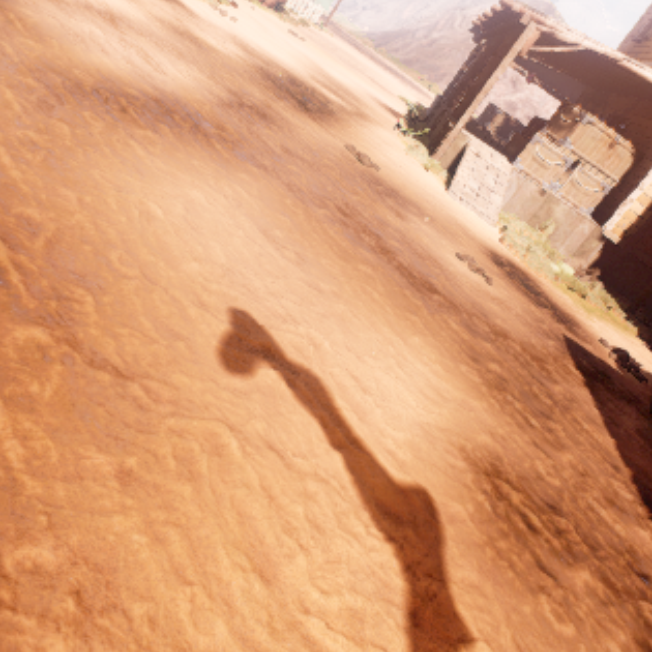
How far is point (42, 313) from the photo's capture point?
2.88 metres

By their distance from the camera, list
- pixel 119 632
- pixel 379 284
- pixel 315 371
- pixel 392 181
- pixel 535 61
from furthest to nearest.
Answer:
pixel 535 61 > pixel 392 181 > pixel 379 284 > pixel 315 371 > pixel 119 632

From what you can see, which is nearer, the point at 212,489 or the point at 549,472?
the point at 212,489

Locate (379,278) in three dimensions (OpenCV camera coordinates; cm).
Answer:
(48, -47, 597)

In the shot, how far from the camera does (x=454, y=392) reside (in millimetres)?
4873

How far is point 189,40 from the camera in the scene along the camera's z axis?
32.1ft

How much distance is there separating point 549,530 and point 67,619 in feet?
9.75

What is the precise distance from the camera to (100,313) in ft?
10.3

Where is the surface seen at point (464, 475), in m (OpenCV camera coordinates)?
(0.80, 0.83, 4.02)

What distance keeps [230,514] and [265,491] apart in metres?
0.27

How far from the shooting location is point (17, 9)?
604 centimetres

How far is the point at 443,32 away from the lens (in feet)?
193

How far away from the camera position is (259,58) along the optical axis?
40.8 ft

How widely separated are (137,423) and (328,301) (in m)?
2.29

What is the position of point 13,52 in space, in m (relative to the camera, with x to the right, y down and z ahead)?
(-2.52, -2.21, 5.03)

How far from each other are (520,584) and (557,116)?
1285cm

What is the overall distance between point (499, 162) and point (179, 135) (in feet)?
31.2

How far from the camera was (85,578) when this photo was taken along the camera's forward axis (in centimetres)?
211

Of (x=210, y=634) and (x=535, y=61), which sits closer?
(x=210, y=634)

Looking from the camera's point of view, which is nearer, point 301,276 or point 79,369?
point 79,369

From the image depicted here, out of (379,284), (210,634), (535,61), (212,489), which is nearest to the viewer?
(210,634)

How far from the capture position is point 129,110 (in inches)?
220

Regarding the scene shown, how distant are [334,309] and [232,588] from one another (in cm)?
264
